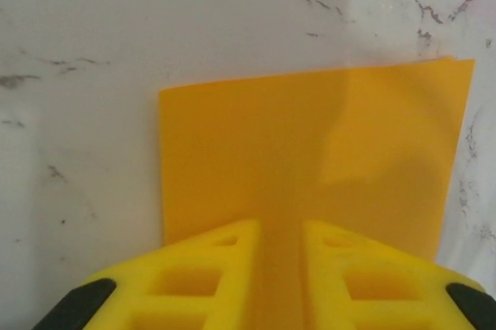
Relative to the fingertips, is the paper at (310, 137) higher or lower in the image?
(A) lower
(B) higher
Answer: (B)
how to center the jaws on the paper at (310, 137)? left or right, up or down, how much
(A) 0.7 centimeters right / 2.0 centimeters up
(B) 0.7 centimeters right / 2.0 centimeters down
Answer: (A)
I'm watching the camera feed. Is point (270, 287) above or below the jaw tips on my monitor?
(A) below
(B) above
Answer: (A)
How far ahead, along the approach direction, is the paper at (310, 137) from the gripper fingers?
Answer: 1.3 centimeters
